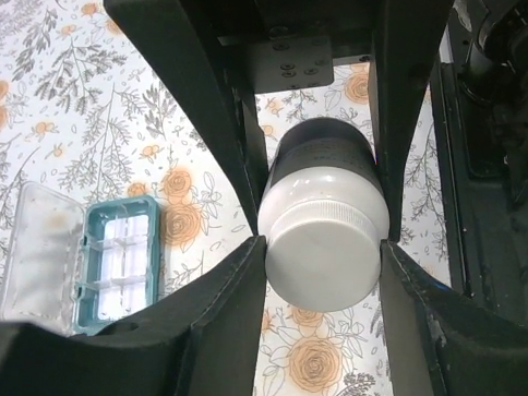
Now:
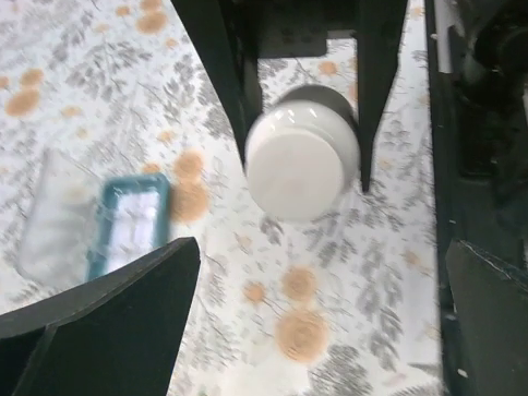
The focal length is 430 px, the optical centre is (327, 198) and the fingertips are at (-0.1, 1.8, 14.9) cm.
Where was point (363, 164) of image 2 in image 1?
[392, 223]
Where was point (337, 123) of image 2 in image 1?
[364, 189]
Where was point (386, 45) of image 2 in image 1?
[414, 88]
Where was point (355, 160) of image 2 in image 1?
[386, 227]
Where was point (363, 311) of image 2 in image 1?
[378, 334]
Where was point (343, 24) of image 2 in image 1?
[351, 49]
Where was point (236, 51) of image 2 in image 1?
[233, 107]
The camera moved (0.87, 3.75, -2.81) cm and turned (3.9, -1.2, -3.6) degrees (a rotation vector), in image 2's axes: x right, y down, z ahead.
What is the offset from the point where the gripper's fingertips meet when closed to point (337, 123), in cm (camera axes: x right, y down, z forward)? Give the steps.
Same point in image 1: (364, 189)
Lens distortion: small
Corrected for the turn = (364, 189) rotated by (-3.9, 1.2, 3.6) degrees = (373, 221)
Parallax in y = 221 - 123 = 98 px
Pixels from centre = 221 - 198 = 23 px
Depth = (focal length × move down - pixels from centre × move ahead) / parallax = (430 × 3.75 - 23 × (-2.81)) / 98 = (1612.5 - (-64.63)) / 98 = 1677.13 / 98 = 17.1 cm
Right of the camera = (x - centre x) × depth / focal length = (337 - 327) × 17.1 / 430 = 0.4 cm
Down from the camera = (y - centre y) × depth / focal length = (123 - 198) × 17.1 / 430 = -3.0 cm
From the fingertips = (right, down, depth) - fingertips = (0.4, -3.0, 17.1) - (-0.1, 1.8, 14.9) = (0.5, -4.8, 2.2) cm
If I closed now, would that point be between the fingertips? no
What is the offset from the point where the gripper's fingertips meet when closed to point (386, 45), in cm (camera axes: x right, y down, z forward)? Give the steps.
Same point in image 1: (414, 88)
Lens distortion: small
Corrected for the turn = (414, 88) rotated by (-3.9, 1.2, 3.6) degrees = (428, 124)
Parallax in y = 124 - 45 = 79 px
Pixels from centre = 124 - 198 = -74 px
Depth = (focal length × move down - pixels from centre × move ahead) / parallax = (430 × 3.75 - (-74) × (-2.81)) / 79 = (1612.5 - 207.94) / 79 = 1404.56 / 79 = 17.8 cm
Right of the camera = (x - centre x) × depth / focal length = (386 - 327) × 17.8 / 430 = 2.4 cm
Down from the camera = (y - centre y) × depth / focal length = (45 - 198) × 17.8 / 430 = -6.3 cm
From the fingertips = (right, down, depth) - fingertips = (2.4, -6.3, 17.8) - (-0.1, 1.8, 14.9) = (2.5, -8.1, 2.9) cm
If I closed now, would that point be between the fingertips? no
